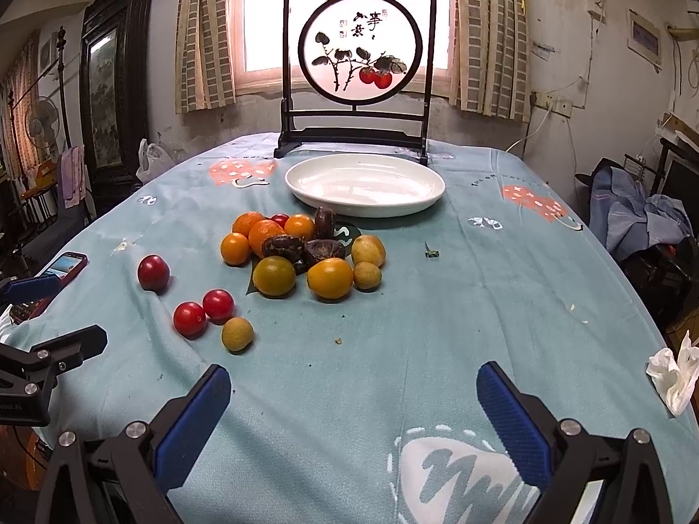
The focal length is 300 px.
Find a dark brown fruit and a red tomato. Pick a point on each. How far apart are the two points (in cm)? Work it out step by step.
Dark brown fruit: pixel (285, 246), depth ≈ 27.5 cm
Red tomato: pixel (189, 315), depth ≈ 22.4 cm
Gap across the image ≈ 9.8 cm
Depth gap = 27.5 - 22.4 = 5.1 cm
Total distance = √(gap across the image² + depth gap²) = √(9.8² + 5.1²) = 11.0 cm
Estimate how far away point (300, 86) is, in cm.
112.4
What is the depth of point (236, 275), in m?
0.299
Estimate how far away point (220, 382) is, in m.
0.100
